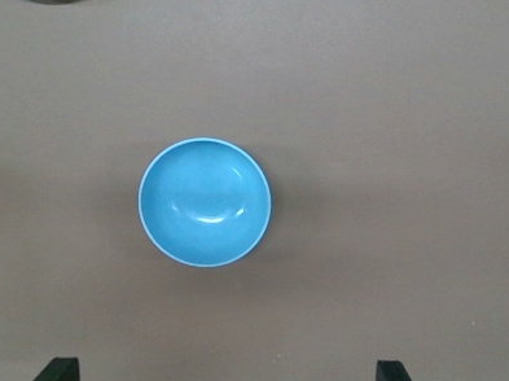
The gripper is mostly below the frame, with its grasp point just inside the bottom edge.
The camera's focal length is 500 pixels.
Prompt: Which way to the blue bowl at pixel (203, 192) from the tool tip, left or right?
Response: Pretty sure it's left.

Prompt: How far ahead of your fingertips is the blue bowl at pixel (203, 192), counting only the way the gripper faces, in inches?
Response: 15.2 in ahead.

